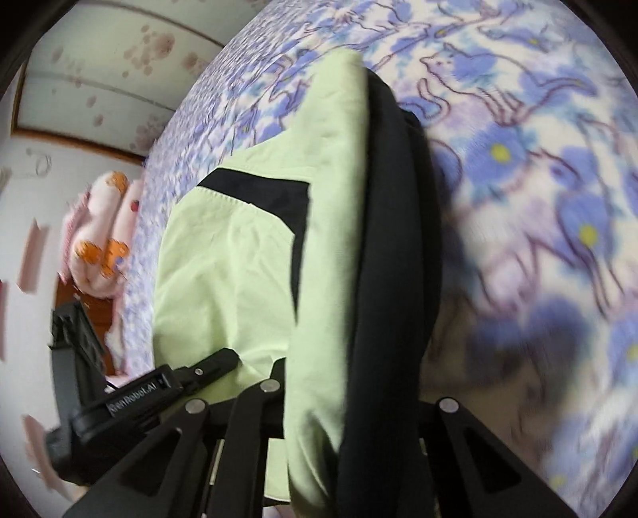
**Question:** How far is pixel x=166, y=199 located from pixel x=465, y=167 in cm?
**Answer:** Approximately 70.4 cm.

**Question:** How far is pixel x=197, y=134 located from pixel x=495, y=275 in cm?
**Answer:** Approximately 66.5 cm.

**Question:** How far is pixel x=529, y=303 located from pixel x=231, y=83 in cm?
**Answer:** Approximately 69.4 cm.

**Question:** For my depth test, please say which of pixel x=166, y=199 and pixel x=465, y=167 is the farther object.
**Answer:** Pixel x=166, y=199 is deeper.

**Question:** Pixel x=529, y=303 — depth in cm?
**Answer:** About 9.7 cm.

